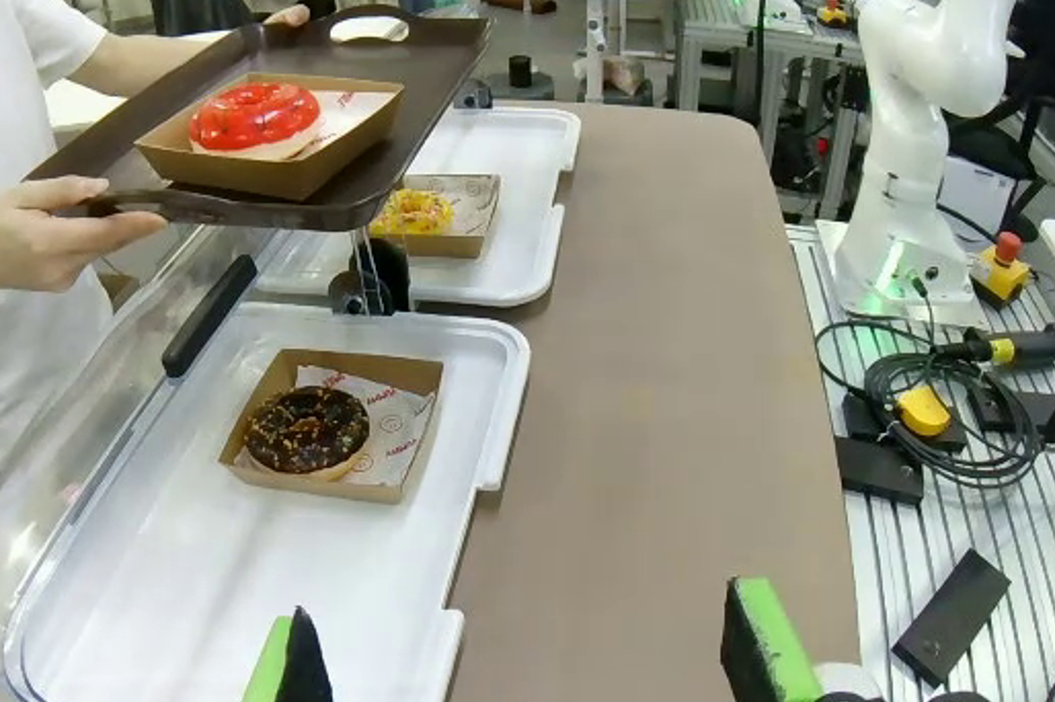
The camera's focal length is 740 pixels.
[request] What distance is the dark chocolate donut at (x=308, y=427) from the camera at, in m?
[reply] 0.542
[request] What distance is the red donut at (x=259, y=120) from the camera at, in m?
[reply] 0.470
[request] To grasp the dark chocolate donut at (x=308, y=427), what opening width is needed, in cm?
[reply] 8.8
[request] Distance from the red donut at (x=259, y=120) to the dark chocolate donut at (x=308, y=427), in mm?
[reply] 224
